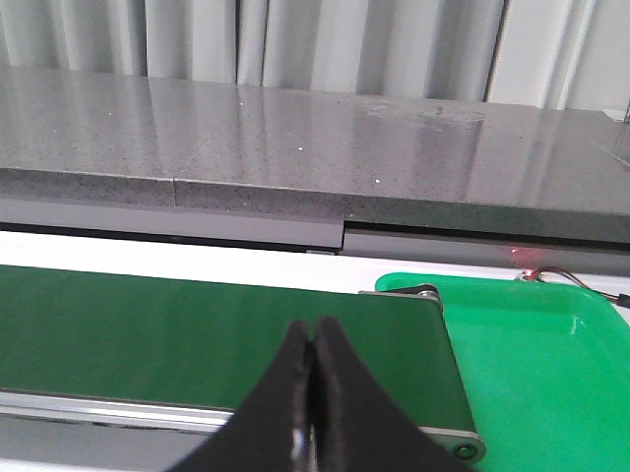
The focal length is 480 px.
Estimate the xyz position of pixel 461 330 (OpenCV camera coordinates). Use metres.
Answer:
(0.162, 0.115, 0.527)

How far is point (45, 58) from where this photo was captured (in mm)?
1158

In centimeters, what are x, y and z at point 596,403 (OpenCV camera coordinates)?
(25.8, 16.3, 44.4)

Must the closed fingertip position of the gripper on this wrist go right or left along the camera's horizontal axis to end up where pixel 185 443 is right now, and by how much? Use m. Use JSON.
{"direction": "left", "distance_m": 0.092}

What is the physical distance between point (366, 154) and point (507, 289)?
0.995 feet

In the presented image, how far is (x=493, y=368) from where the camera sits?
1.572 feet

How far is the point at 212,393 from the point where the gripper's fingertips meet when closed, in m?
0.252

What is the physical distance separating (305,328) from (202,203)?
541mm

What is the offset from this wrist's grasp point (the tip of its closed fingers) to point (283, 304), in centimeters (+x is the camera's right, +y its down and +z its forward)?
(-2.8, 4.0, 32.2)

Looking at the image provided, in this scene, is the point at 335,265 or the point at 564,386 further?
the point at 335,265

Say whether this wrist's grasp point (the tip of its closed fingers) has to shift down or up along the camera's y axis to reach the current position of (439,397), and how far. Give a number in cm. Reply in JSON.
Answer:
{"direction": "down", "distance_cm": 9.2}

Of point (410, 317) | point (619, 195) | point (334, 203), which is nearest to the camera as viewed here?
point (410, 317)

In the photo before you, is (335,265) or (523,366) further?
(335,265)

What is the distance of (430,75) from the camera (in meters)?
1.132

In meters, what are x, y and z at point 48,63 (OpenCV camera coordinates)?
(-0.626, -0.384, 1.164)

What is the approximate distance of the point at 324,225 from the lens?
25.27 inches

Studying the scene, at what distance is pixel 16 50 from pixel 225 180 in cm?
83.6

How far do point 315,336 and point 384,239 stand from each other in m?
0.560

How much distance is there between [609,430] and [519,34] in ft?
3.024

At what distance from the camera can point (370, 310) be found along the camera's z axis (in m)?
0.437

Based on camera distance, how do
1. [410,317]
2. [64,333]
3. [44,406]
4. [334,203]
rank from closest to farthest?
[44,406] < [64,333] < [410,317] < [334,203]

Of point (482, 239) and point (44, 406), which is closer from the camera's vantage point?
point (44, 406)

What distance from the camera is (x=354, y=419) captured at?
0.072 meters

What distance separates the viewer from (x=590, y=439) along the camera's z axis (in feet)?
1.335

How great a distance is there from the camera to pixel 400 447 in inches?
2.55

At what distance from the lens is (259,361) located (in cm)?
37.2

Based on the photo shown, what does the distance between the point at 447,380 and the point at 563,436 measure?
0.430 feet
